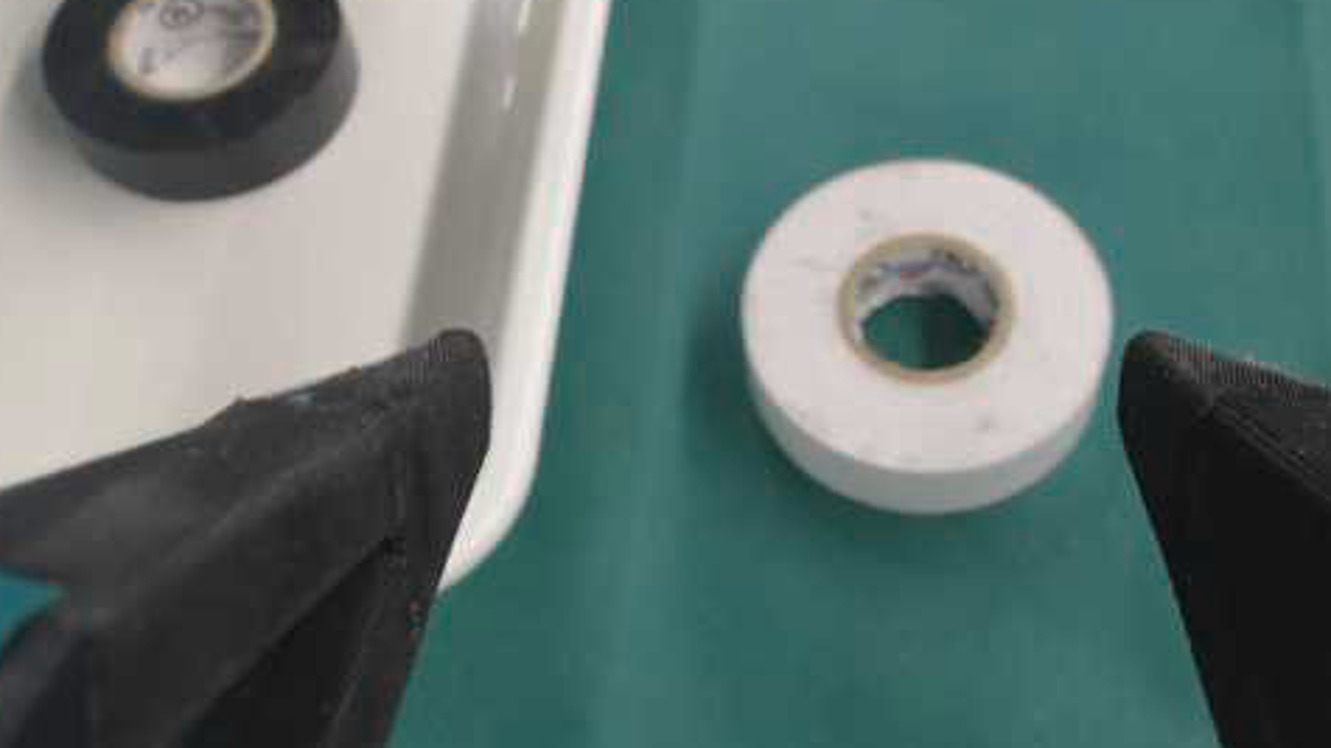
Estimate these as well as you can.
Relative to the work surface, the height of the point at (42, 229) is 0 millimetres.
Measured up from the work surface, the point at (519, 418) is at 43 millimetres.
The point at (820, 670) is 0 millimetres above the work surface.
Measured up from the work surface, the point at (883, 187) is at 18 millimetres.
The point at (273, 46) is 23 millimetres above the work surface.
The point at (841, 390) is 18 millimetres above the work surface.
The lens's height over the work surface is 335 millimetres.
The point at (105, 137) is 22 millimetres above the work surface.
